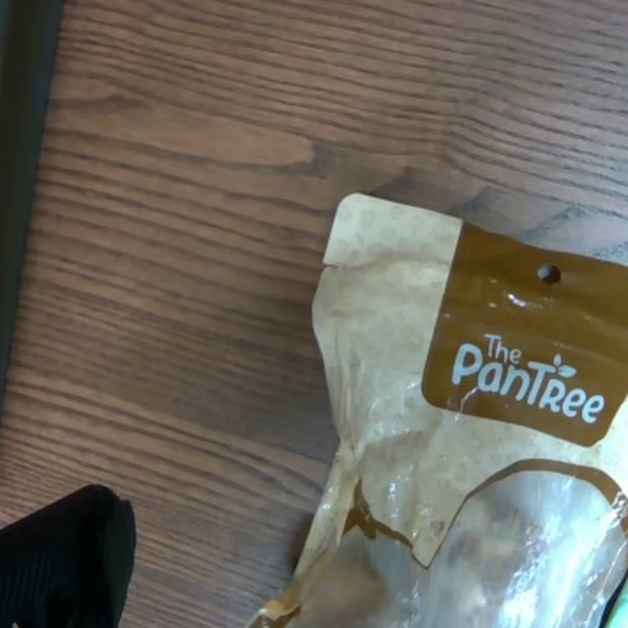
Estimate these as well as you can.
To center on the brown PanTree pouch, the arm must translate right.
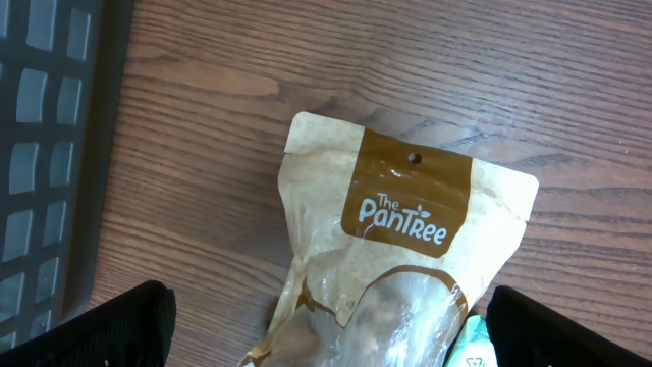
To center on the brown PanTree pouch, the arm must translate right.
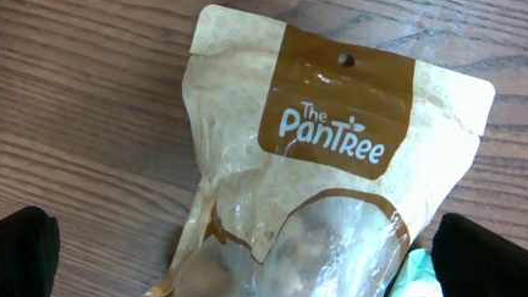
To center on the brown PanTree pouch, the arm must translate right.
